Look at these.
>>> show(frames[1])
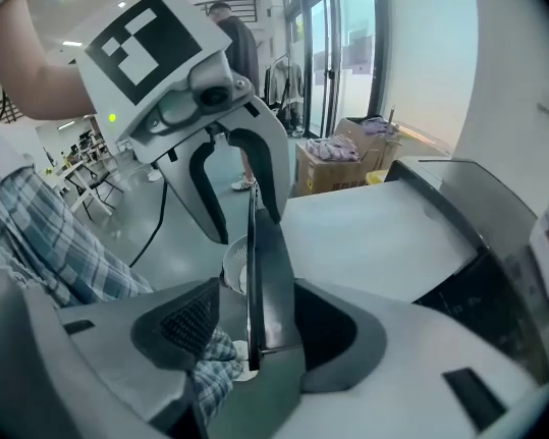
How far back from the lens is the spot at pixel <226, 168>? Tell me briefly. I'd estimate 1.92 m.
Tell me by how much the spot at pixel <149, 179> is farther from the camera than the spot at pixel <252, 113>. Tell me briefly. Roughly 1.73 m farther from the camera.
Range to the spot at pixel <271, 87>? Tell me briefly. The depth is 2.39 m.
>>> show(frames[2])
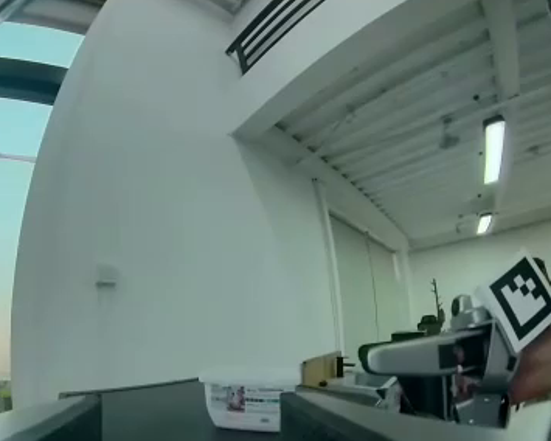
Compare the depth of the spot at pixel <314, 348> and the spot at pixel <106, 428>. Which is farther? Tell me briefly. The spot at pixel <314, 348> lies farther out.
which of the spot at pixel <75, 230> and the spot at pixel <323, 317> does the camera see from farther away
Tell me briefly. My answer is the spot at pixel <323, 317>.
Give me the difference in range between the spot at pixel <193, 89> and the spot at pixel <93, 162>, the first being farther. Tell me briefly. That's about 0.76 m.
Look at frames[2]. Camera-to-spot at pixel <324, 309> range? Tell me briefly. Looks like 2.00 m.
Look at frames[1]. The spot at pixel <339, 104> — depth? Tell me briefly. I'd say 1.78 m.
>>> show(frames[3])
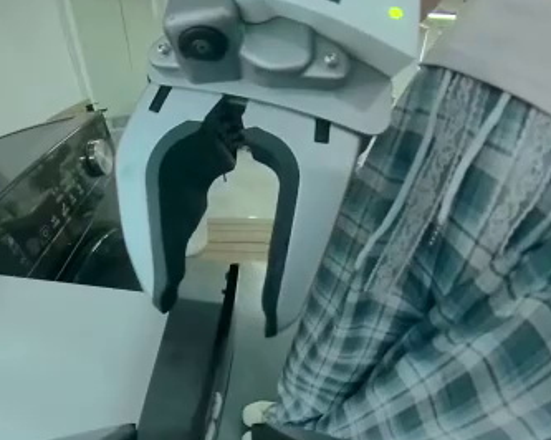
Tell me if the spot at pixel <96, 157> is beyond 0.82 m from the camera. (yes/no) No.
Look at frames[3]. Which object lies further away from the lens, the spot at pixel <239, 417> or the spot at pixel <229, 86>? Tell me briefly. The spot at pixel <239, 417>, by depth.
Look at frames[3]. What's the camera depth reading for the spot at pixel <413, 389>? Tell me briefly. Around 0.26 m.
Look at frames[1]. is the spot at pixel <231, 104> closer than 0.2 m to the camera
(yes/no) Yes.
